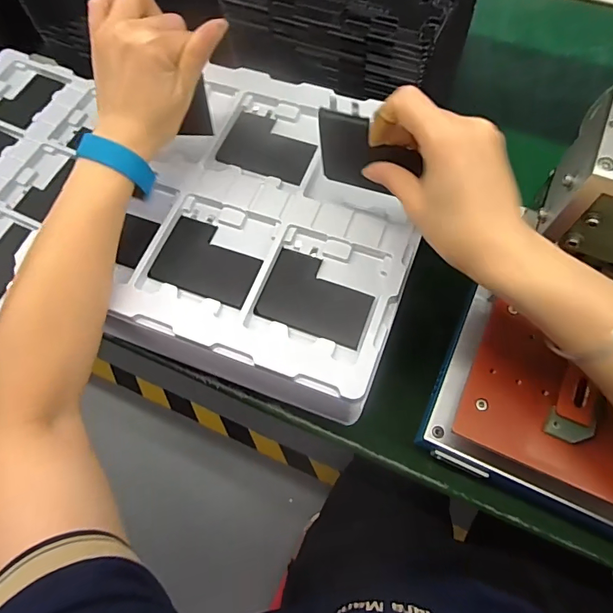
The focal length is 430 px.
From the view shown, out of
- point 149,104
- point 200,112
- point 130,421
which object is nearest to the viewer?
point 149,104

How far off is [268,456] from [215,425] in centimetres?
16.5

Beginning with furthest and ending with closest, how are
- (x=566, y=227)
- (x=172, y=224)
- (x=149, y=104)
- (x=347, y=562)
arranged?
(x=347, y=562) → (x=172, y=224) → (x=149, y=104) → (x=566, y=227)

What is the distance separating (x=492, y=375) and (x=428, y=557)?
0.364 metres

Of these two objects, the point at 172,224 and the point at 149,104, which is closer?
the point at 149,104

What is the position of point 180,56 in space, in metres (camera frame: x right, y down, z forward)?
(-0.092, -0.183, 0.315)

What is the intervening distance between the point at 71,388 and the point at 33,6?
509 mm

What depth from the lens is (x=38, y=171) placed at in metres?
0.524

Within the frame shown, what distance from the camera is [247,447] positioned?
1.147 metres

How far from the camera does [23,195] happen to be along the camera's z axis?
513 mm

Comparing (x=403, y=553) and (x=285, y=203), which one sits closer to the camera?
(x=285, y=203)

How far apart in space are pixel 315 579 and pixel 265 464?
59.1 cm

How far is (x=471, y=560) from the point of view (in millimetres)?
562

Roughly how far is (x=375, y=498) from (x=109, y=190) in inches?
20.32

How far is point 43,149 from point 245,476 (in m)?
0.842

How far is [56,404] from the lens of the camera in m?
0.305

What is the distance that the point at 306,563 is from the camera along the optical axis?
0.563 meters

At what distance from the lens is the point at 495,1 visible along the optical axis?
2.047ft

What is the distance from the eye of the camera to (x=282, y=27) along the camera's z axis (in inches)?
16.50

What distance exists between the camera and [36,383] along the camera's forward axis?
0.294 m

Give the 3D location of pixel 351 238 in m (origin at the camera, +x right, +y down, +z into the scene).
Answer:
(0.038, -0.057, 0.364)

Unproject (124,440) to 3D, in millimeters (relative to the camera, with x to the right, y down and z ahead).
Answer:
(-395, 291, 951)

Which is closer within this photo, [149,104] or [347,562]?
[149,104]
